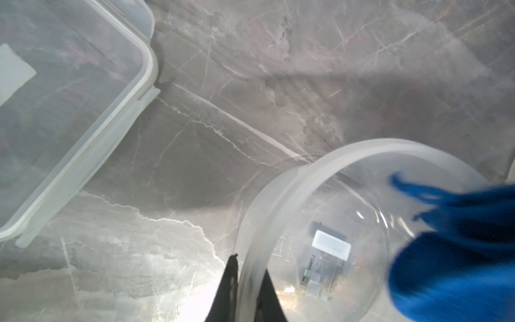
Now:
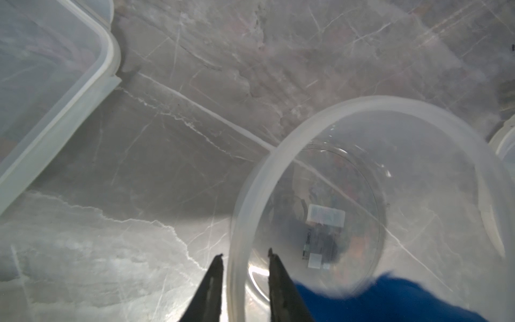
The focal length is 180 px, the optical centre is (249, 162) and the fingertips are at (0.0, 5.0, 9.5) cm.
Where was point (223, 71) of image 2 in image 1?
[250, 81]
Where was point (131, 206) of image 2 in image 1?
[164, 206]
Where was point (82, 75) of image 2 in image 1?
[125, 86]
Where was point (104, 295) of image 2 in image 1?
[139, 287]
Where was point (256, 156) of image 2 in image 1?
[279, 162]
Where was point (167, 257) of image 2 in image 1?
[195, 255]
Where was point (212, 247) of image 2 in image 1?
[236, 248]
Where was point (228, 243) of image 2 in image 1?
[247, 248]
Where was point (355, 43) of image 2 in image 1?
[378, 52]
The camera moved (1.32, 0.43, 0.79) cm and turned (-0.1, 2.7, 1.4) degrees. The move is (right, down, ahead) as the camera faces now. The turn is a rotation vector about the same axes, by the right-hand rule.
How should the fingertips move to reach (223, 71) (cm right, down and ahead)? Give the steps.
In image 1: (250, 81)
Lens distortion: small
Without the rotation = (250, 81) rotated by (0.1, -2.7, -1.4) degrees = (240, 81)
Shift in x = 240 - 223 = 17 px
Pixels from centre = 240 - 249 = -9 px
Depth = (focal length × move right - pixels from centre × move ahead) / shift = (180 × 1.32 - (-9) × 0.79) / 17 = (237.6 - (-7.11)) / 17 = 244.71 / 17 = 14.4 cm
Right of the camera ≈ -2.1 cm
Down from the camera ≈ -6.8 cm
Offset = (right, down, depth) - fingertips = (-2.1, -6.8, 14.4) - (0.0, 5.0, 9.5) = (-2.1, -11.8, 4.9) cm
Between the fingers? no
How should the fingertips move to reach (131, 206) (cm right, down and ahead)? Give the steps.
In image 1: (164, 206)
Lens distortion: small
Without the rotation = (164, 206) rotated by (0.1, -2.7, -1.4) degrees = (155, 209)
Shift in x = 155 - 131 = 24 px
Pixels from centre = 155 - 249 = -94 px
Depth = (focal length × move right - pixels from centre × move ahead) / shift = (180 × 1.32 - (-94) × 0.79) / 24 = (237.6 - (-74.26)) / 24 = 311.86 / 24 = 13.0 cm
Right of the camera ≈ -8.5 cm
Down from the camera ≈ 3.0 cm
Offset = (right, down, depth) - fingertips = (-8.5, 3.0, 13.0) - (0.0, 5.0, 9.5) = (-8.5, -2.0, 3.5) cm
Between the fingers? no
